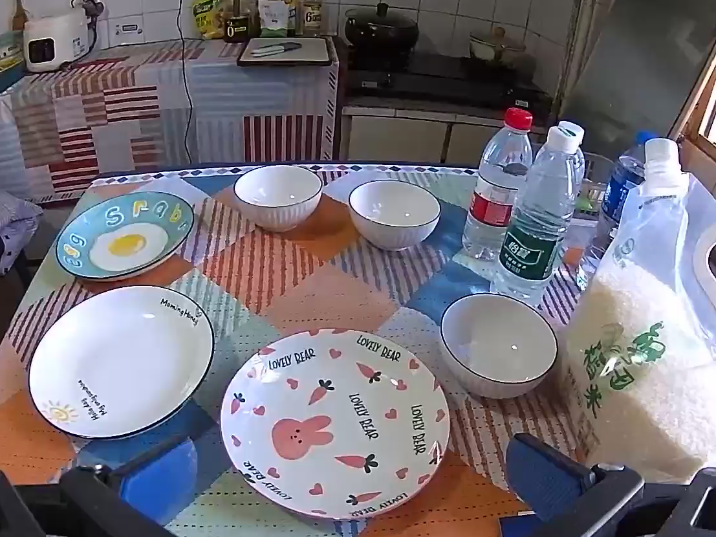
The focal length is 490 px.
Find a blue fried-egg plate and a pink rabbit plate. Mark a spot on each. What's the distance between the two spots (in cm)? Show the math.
Blue fried-egg plate: pixel (125, 235), depth ≈ 62.2 cm
Pink rabbit plate: pixel (336, 420), depth ≈ 43.8 cm
Offset across the image ≈ 37.1 cm
Depth offset = 62.2 - 43.8 = 18.4 cm
Total distance = sqrt(offset across the image^2 + depth offset^2) = sqrt(37.1^2 + 18.4^2) = 41.4 cm
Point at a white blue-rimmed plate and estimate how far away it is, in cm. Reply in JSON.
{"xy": [122, 360], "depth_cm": 47.1}
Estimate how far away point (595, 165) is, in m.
0.660
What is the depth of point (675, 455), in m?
0.297
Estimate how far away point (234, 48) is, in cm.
137.1
